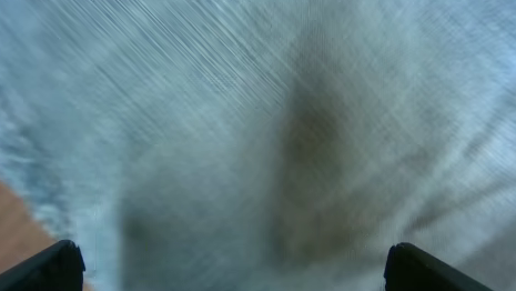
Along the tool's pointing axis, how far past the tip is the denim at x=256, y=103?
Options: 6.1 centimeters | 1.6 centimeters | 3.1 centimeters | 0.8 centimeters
6.1 centimeters
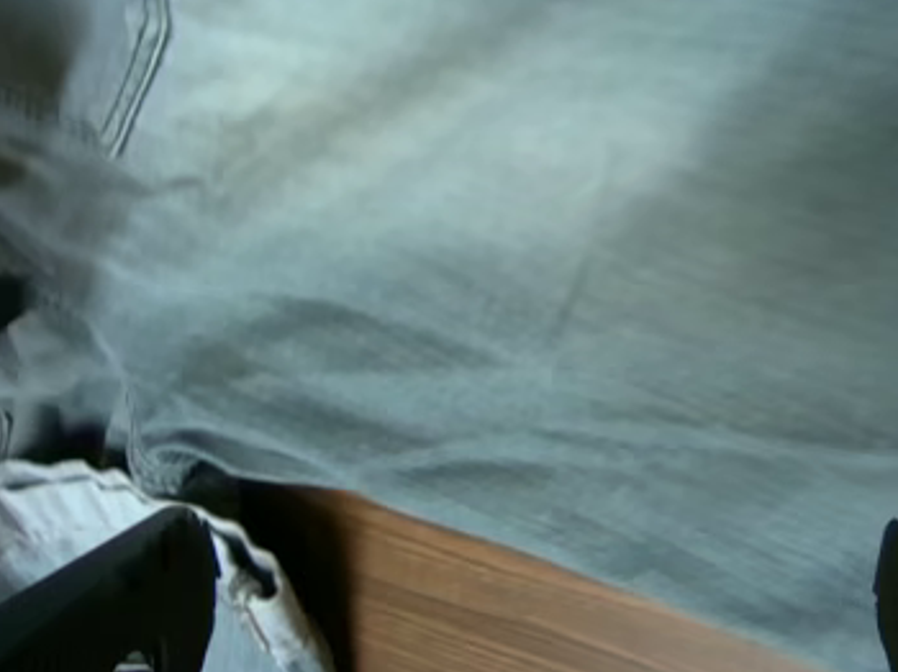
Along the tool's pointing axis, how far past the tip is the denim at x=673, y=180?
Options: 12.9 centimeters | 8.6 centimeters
12.9 centimeters
